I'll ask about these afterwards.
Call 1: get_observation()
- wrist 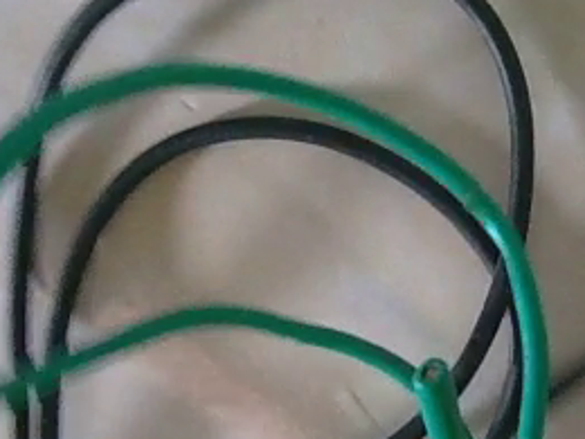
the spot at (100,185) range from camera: 136 mm
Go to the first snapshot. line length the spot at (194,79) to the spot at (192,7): 10 mm
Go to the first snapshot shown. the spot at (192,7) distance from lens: 129 mm
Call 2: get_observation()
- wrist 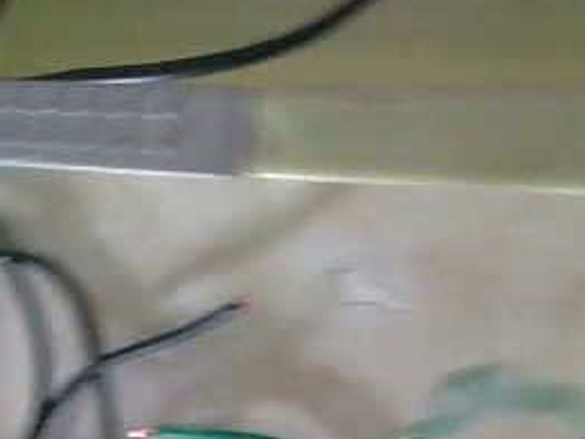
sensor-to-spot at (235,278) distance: 205 mm
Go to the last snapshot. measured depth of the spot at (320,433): 194 mm
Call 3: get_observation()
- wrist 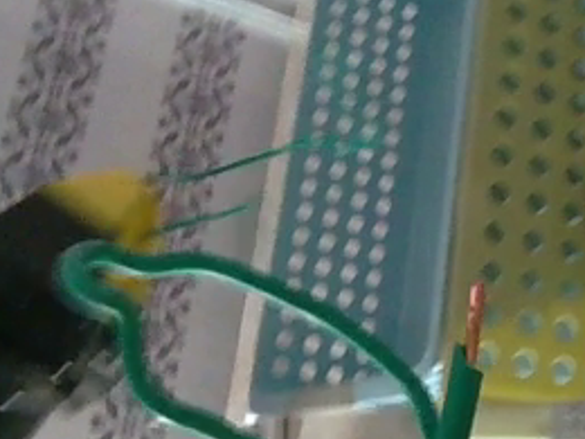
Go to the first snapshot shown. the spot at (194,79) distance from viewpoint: 129 mm
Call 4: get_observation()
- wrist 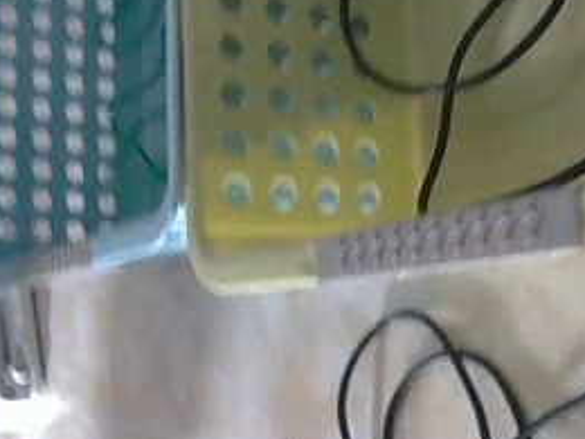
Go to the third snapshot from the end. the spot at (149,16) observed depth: 215 mm
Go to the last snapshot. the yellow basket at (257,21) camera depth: 279 mm
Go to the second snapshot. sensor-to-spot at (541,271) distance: 171 mm
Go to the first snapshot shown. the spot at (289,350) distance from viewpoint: 134 mm
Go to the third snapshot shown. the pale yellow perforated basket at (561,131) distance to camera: 326 mm
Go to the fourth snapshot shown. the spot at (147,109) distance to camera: 475 mm
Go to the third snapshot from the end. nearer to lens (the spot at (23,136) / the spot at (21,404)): The spot at (23,136)
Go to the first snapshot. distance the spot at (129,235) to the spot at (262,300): 22 mm
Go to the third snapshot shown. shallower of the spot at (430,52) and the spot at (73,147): The spot at (430,52)
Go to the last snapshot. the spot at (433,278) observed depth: 295 mm
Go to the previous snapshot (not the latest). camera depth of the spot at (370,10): 555 mm
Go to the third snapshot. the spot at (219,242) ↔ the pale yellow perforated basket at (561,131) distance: 616 mm
